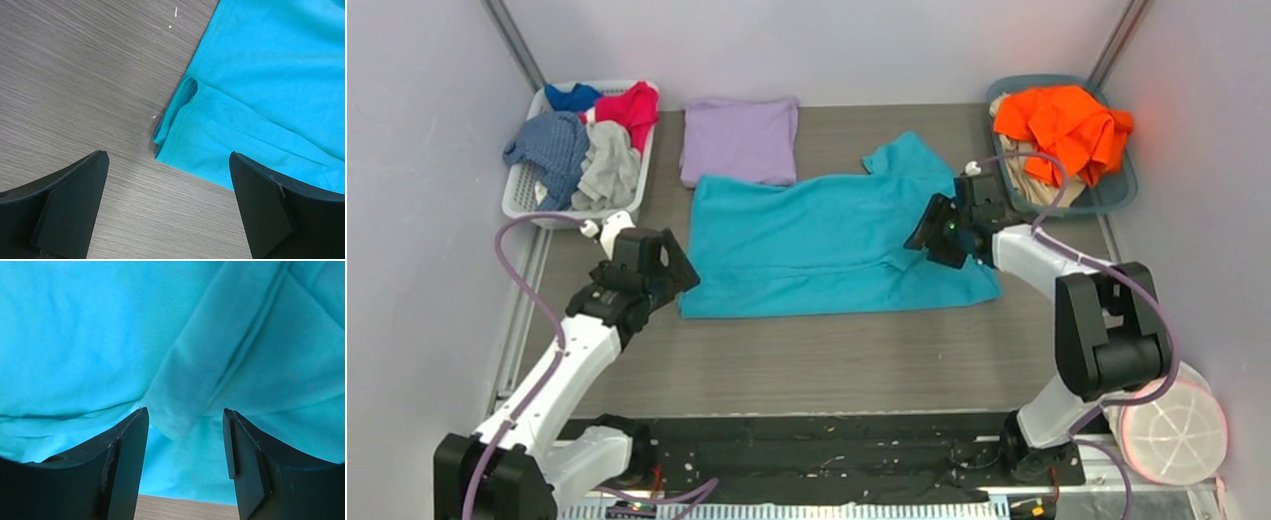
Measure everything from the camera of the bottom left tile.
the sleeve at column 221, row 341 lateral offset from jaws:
right by 23 mm
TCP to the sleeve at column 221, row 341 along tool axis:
42 mm
